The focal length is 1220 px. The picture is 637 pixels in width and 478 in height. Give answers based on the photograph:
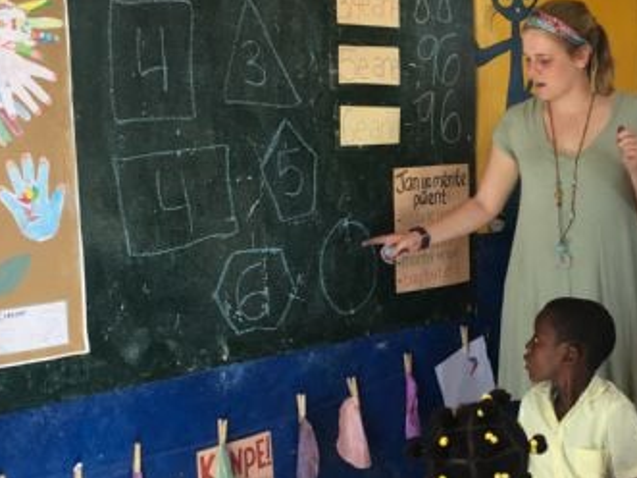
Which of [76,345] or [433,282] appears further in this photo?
[433,282]

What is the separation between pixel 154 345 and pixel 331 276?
64 centimetres

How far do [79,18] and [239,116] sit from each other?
523 millimetres

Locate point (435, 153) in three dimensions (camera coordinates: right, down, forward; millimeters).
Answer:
(372, -270, 3842)

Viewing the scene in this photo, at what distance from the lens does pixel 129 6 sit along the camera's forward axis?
9.90 feet

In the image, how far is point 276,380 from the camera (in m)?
3.41

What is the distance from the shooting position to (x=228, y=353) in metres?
3.29

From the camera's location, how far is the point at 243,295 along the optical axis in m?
3.31

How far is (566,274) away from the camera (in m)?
3.43

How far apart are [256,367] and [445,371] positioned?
30.4 inches

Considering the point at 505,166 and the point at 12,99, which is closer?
the point at 12,99

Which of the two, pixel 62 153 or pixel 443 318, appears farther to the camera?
pixel 443 318

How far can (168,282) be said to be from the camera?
313 centimetres

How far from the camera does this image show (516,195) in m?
4.07

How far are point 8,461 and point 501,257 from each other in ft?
6.14

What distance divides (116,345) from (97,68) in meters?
0.67

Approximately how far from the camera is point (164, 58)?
3.09 meters

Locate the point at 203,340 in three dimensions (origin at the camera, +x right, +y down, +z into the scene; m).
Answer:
(-0.30, 0.27, 3.22)

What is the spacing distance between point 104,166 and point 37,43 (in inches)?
12.9

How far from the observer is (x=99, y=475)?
9.94 feet

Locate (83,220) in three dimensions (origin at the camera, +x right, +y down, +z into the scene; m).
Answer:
(-0.55, -0.04, 2.95)
